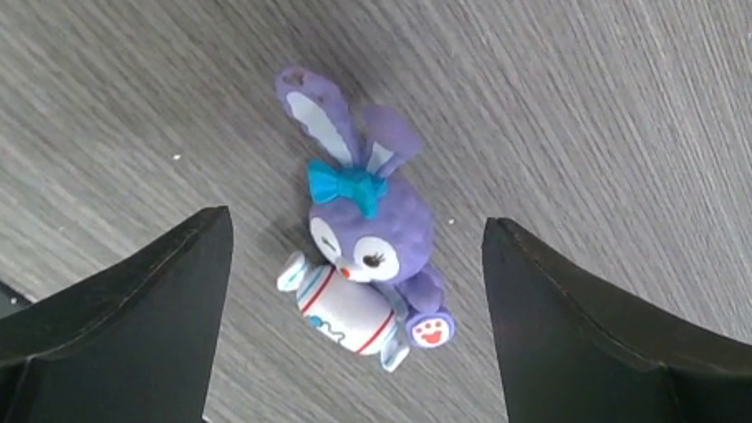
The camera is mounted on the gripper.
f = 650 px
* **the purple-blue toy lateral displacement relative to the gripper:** 0.004 meters right.
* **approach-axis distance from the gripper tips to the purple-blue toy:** 0.012 meters.
